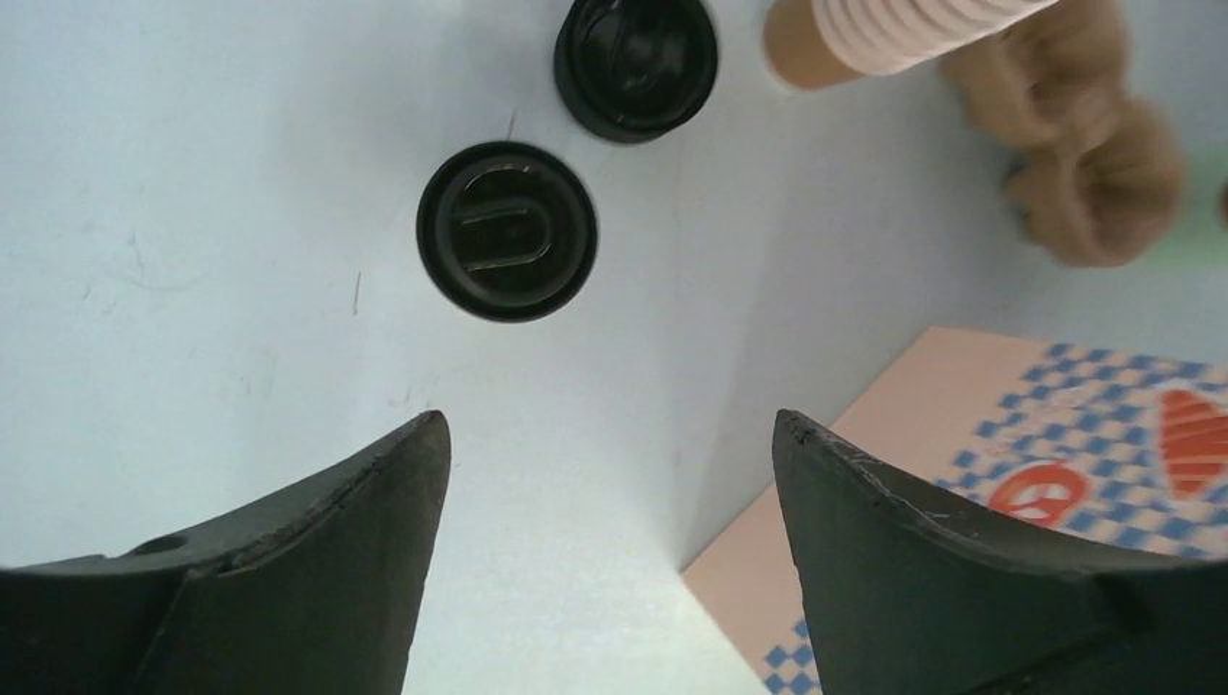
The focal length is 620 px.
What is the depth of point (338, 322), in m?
0.375
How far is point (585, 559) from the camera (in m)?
0.436
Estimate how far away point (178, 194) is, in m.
0.345
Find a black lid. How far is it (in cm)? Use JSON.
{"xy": [637, 57], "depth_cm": 36.0}
